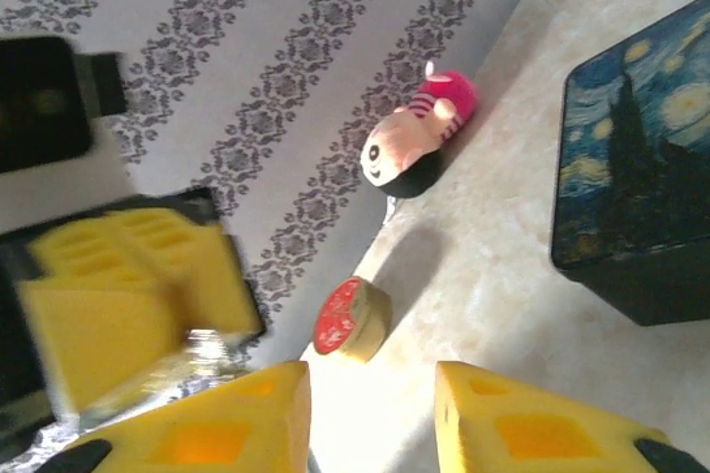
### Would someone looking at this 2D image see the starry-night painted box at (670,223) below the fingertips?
No

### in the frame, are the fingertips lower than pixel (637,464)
No

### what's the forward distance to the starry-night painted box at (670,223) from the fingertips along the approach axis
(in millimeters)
Around 156 mm

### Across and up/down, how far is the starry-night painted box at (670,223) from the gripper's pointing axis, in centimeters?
15.2 cm right; 5.3 cm down

